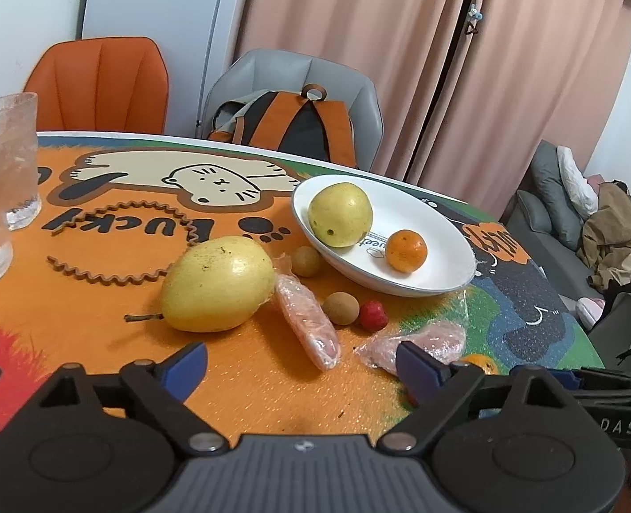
Question: Which is at less depth: the mat near (247, 377) or point (192, 231)?
Answer: mat near (247, 377)

